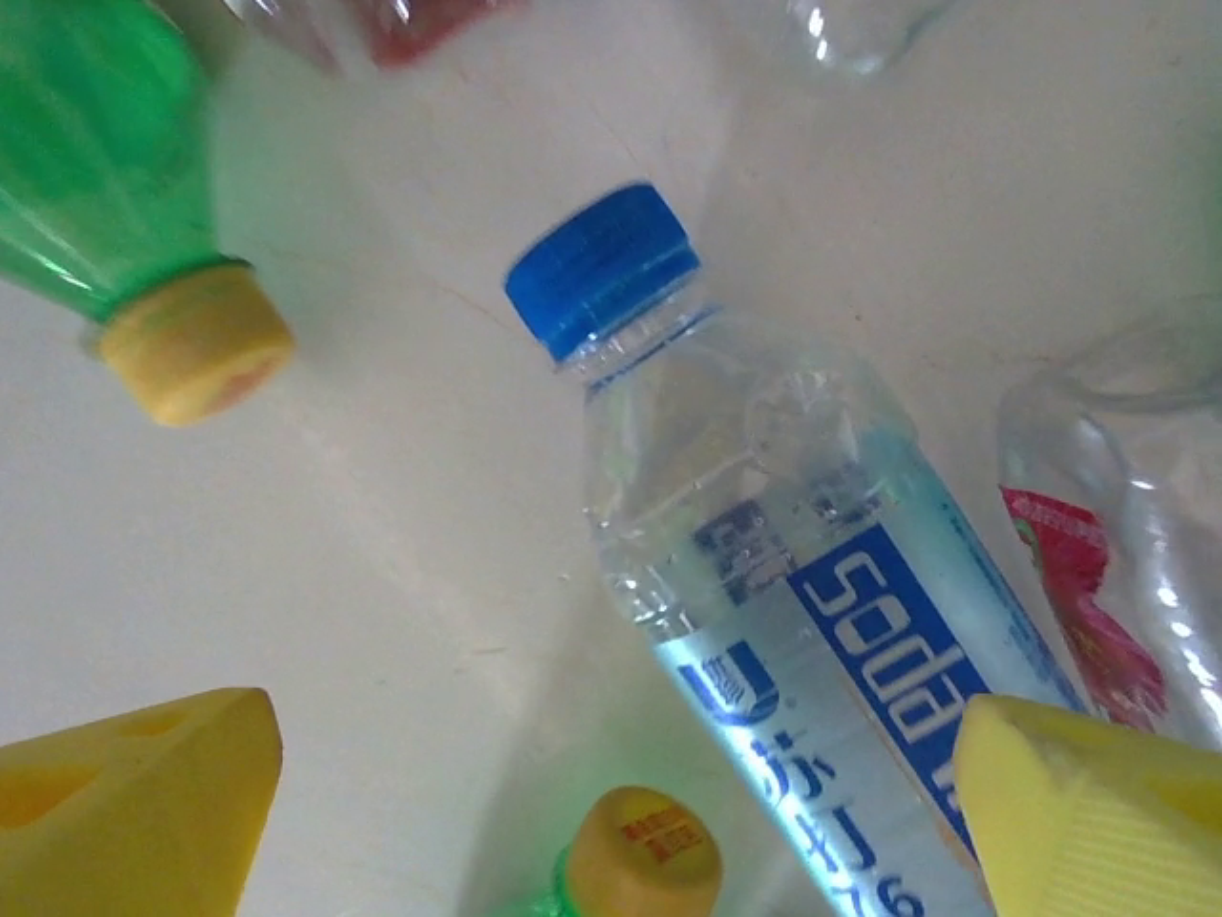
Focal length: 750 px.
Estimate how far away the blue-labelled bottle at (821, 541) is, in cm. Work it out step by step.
Physical size: about 5.1 cm
Edges: (653, 645), (935, 472)
Apparent size = sqrt((935 - 653)^2 + (645 - 472)^2) = 331 px
Distance from the camera = focal length * physical size / apparent size = 750 * 5.1 / 331 = 11.6 cm
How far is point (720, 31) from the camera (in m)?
0.15
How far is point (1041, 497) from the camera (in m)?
0.14
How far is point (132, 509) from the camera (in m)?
0.18
